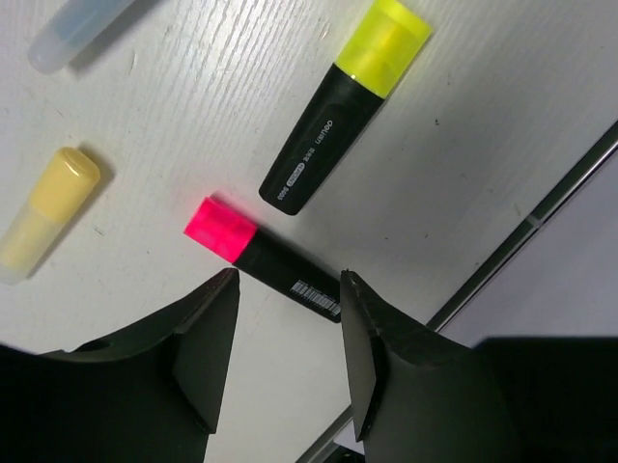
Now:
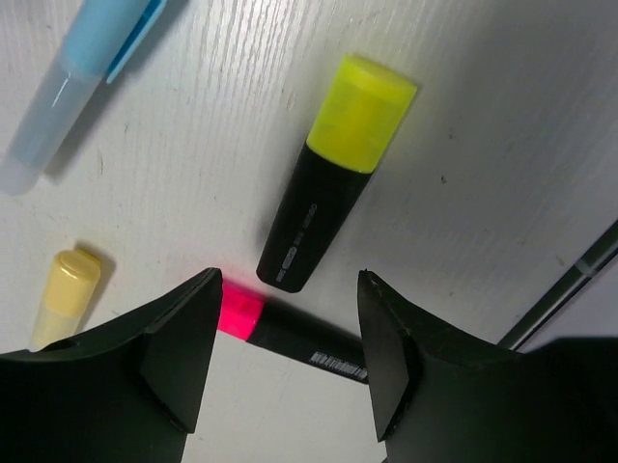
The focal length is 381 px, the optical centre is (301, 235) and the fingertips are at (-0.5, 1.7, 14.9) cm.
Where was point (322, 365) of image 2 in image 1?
[300, 296]
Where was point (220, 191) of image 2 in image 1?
[242, 106]
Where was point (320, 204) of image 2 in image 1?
[336, 120]
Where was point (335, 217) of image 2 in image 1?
[346, 137]
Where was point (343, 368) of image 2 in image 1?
[319, 302]
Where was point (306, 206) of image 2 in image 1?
[322, 122]
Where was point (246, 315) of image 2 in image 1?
[238, 237]
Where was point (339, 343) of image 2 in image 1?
[320, 276]
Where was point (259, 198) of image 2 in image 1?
[276, 118]
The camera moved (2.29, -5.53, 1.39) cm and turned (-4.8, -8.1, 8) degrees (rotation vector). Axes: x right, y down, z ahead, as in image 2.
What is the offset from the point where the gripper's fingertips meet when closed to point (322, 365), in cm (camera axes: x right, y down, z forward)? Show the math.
In image 1: (300, 296)
Lens distortion: small
With the camera's turn undone = (300, 296) rotated by (4.8, 8.1, -8) degrees = (360, 260)
Disparity in y = 260 − 365 = -105 px
Pixels from centre = 260 − 235 = 25 px
Depth = (focal length × move down − pixels from centre × move ahead) / disparity = (381 × (-5.53) − 25 × 1.39) / (-105) = (-2106.93 − 34.75) / (-105) = -2141.68 / (-105) = 20.4 cm
Right of the camera = (x − centre x) × depth / focal length = (322 − 301) × 20.4 / 381 = 1.1 cm
Down from the camera = (y − centre y) × depth / focal length = (365 − 235) × 20.4 / 381 = 7.0 cm
Offset = (right, down, depth) − fingertips = (1.1, 7.0, 20.4) − (-0.5, 1.7, 14.9) = (1.6, 5.3, 5.5) cm
Between the fingers? no
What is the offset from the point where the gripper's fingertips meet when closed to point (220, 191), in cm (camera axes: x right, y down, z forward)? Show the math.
In image 1: (242, 106)
Lens distortion: small
With the camera's turn undone = (242, 106) rotated by (4.8, 8.1, -8) degrees = (275, 78)
Disparity in y = 78 − 191 = -113 px
Pixels from centre = 78 − 235 = -157 px
Depth = (focal length × move down − pixels from centre × move ahead) / disparity = (381 × (-5.53) − (-157) × 1.39) / (-113) = (-2106.93 − (-218.23)) / (-113) = -1888.7 / (-113) = 16.7 cm
Right of the camera = (x − centre x) × depth / focal length = (220 − 301) × 16.7 / 381 = -3.6 cm
Down from the camera = (y − centre y) × depth / focal length = (191 − 235) × 16.7 / 381 = -1.9 cm
Offset = (right, down, depth) − fingertips = (-3.6, -1.9, 16.7) − (-0.5, 1.7, 14.9) = (-3.1, -3.6, 1.8) cm
Between the fingers? no
